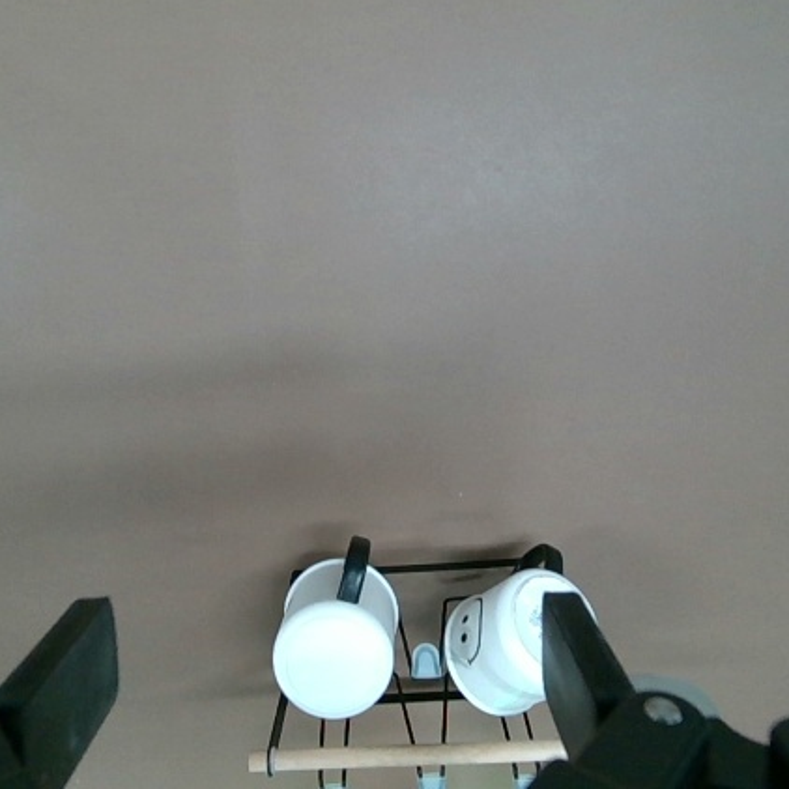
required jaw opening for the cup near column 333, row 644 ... 81 mm
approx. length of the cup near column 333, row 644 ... 116 mm
